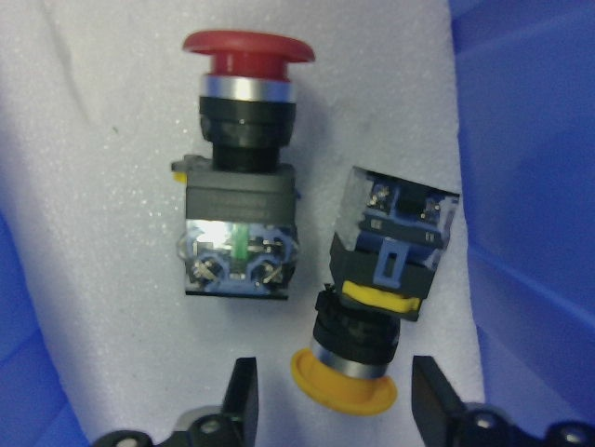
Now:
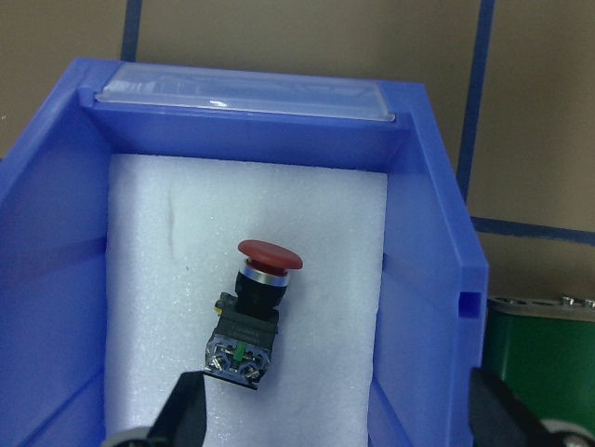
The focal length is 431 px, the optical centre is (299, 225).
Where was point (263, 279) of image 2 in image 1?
[247, 92]
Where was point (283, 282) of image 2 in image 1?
[286, 94]
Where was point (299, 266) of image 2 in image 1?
[310, 57]
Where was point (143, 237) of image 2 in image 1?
[23, 92]
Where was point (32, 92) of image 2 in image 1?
out of view
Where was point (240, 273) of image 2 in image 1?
[202, 98]
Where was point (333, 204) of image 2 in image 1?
out of view
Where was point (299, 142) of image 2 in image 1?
out of view
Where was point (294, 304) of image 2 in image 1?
[315, 150]
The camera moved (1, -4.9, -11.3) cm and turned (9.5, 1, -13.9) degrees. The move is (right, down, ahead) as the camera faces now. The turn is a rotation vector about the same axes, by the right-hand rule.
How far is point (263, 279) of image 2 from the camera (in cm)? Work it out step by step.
In image 1: (247, 92)
Lens distortion: small
With the camera's turn undone = (247, 92) rotated by (-9.5, -1, 13.9) degrees = (265, 157)
Shift in y = 157 − 279 = -122 px
Pixels from centre = 157 − 225 = -68 px
Depth = (focal length × move down − pixels from centre × move ahead) / shift = (431 × (-4.9) − (-68) × (-11.3)) / (-122) = (-2111.9 − 768.4) / (-122) = -2880.3 / (-122) = 23.6 cm
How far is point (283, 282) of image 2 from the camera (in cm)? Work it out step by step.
In image 1: (286, 94)
Lens distortion: small
With the camera's turn undone = (286, 94) rotated by (-9.5, -1, 13.9) degrees = (301, 168)
Shift in y = 168 − 282 = -114 px
Pixels from centre = 168 − 225 = -57 px
Depth = (focal length × move down − pixels from centre × move ahead) / shift = (431 × (-4.9) − (-57) × (-11.3)) / (-114) = (-2111.9 − 644.1) / (-114) = -2756 / (-114) = 24.2 cm
